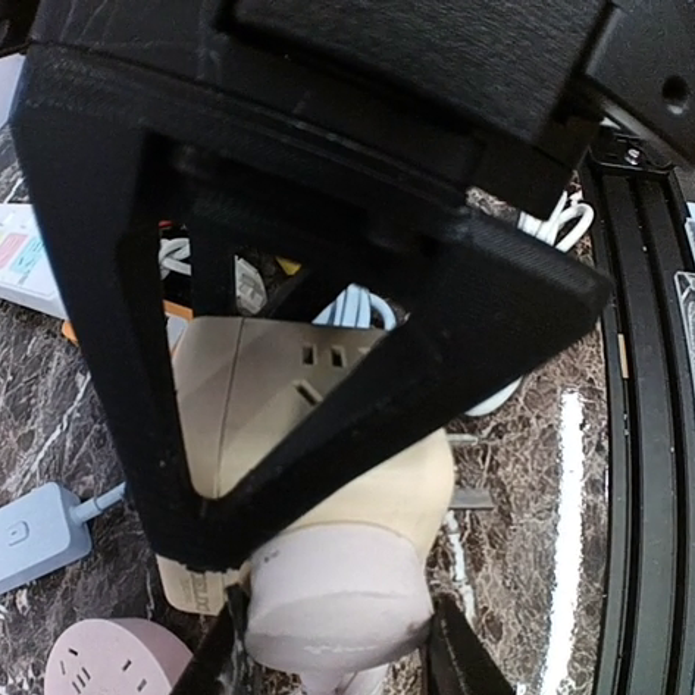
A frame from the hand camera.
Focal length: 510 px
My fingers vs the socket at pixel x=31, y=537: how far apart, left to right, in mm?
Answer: Something like 178 mm left.
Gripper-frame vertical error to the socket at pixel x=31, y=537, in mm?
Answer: It's 108 mm down in the gripper's frame.
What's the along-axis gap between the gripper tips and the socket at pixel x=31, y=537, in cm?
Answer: 11.5 cm forward.
